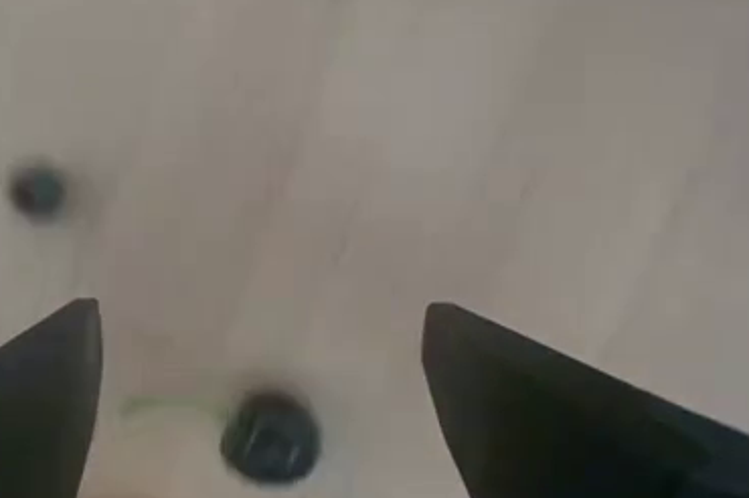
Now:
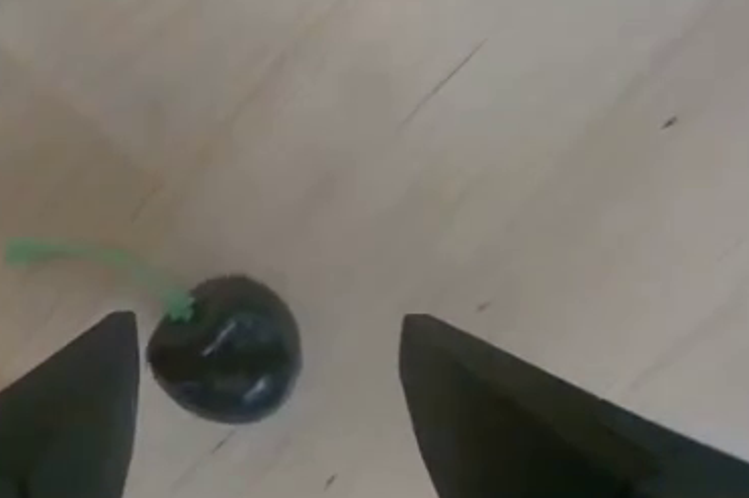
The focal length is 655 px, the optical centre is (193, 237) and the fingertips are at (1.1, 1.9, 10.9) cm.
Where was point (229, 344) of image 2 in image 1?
[263, 430]
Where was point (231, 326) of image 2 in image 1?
[262, 419]
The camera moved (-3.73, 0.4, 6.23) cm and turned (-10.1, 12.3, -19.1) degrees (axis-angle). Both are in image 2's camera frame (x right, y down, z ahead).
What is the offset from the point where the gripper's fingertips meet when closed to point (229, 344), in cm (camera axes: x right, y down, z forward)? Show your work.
Same point in image 1: (263, 430)
Lens distortion: small
Without the rotation = (263, 430) rotated by (10.1, -12.3, 19.1) degrees = (78, 301)
Parallax in x = 78 - 229 = -151 px
Pixels from centre = 78 - 193 = -115 px
Depth = (focal length * move right - pixels from centre * move ahead) / parallax = (655 * (-3.73) - (-115) * 6.23) / (-151) = (-2443.15 - (-716.45)) / (-151) = -1726.7 / (-151) = 11.4 cm
Right of the camera = (x - centre x) * depth / focal length = (229 - 193) * 11.4 / 655 = 0.6 cm
Down from the camera = (y - centre y) * depth / focal length = (344 - 237) * 11.4 / 655 = 1.9 cm
Offset = (right, down, depth) - fingertips = (0.6, 1.9, 11.4) - (1.1, 1.9, 10.9) = (-0.5, 0.0, 0.5) cm
Would closing now pinch that exact spot? yes
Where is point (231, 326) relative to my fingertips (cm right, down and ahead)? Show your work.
Same point in image 1: (262, 419)
Lens distortion: small
Without the rotation = (262, 419) rotated by (10.1, -12.3, 19.1) degrees = (80, 291)
Parallax in x = 80 - 231 = -151 px
Pixels from centre = 80 - 193 = -113 px
Depth = (focal length * move right - pixels from centre * move ahead) / parallax = (655 * (-3.73) - (-113) * 6.23) / (-151) = (-2443.15 - (-703.99)) / (-151) = -1739.16 / (-151) = 11.5 cm
Right of the camera = (x - centre x) * depth / focal length = (231 - 193) * 11.5 / 655 = 0.7 cm
Down from the camera = (y - centre y) * depth / focal length = (326 - 237) * 11.5 / 655 = 1.6 cm
Offset = (right, down, depth) - fingertips = (0.7, 1.6, 11.5) - (1.1, 1.9, 10.9) = (-0.4, -0.3, 0.6) cm
Would closing now pinch that exact spot? maybe
